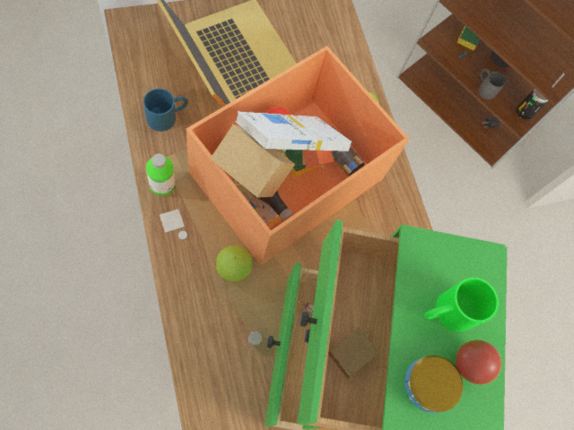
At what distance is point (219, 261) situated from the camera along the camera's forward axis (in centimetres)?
136.2

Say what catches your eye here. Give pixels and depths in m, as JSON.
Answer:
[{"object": "box", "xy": [251, 162], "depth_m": 1.243}, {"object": "can", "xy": [433, 383], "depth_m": 0.916}]

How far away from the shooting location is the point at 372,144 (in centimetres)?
148.8

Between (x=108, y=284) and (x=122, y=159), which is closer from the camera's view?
(x=108, y=284)

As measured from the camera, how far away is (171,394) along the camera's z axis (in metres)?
2.016

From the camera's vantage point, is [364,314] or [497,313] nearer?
[497,313]

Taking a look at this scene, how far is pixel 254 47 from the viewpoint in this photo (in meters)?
1.641

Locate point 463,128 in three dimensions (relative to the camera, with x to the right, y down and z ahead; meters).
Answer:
(0.746, -0.366, 2.535)

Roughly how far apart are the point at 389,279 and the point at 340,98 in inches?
21.17

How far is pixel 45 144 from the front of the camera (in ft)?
7.471

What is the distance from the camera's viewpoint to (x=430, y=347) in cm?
97.2

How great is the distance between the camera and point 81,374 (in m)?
2.002

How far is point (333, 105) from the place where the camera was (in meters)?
1.538

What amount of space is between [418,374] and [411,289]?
14.7cm

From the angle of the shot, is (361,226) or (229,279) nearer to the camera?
(229,279)

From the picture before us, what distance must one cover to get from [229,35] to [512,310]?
147.8 cm

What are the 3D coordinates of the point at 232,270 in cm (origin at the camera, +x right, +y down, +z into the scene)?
(-12.2, 12.4, 134.8)

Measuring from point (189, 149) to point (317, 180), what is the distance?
13.75 inches
